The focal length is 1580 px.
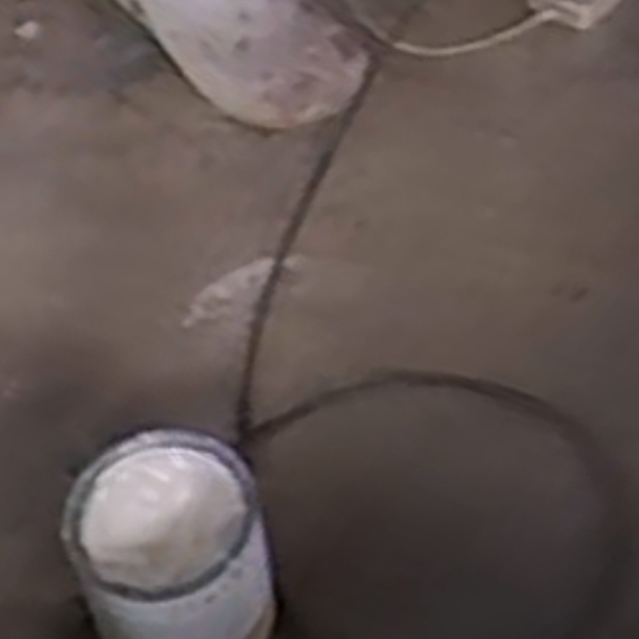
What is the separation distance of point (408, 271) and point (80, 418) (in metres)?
0.242

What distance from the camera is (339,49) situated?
1.165 metres

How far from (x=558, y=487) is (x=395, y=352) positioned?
145 mm

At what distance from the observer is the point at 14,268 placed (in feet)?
3.657

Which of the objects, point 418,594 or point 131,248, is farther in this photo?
point 131,248

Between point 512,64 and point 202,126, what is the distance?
0.805 feet

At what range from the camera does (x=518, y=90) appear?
1.192 metres

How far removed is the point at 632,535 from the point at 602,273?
20.0cm

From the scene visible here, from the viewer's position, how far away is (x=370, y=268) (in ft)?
3.597

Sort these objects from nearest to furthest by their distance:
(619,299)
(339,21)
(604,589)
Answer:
(604,589)
(619,299)
(339,21)

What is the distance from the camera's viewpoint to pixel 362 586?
3.108ft

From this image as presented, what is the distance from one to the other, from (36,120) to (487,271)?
0.363 meters

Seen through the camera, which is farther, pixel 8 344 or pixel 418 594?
pixel 8 344

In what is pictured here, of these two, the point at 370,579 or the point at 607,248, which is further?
the point at 607,248

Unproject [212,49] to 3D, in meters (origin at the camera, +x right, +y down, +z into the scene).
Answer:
(-0.080, -0.203, 1.188)

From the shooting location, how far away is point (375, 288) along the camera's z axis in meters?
1.085

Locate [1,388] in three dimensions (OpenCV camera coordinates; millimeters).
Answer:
(-205, 44, 1056)

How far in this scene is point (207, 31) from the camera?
46.69 inches

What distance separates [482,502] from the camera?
97.7 centimetres

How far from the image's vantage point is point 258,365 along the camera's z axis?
1.055 m

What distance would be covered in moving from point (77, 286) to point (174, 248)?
70 mm

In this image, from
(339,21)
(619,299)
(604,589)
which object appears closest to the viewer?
(604,589)

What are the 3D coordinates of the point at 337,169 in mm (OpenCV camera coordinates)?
(13, -110, 1158)
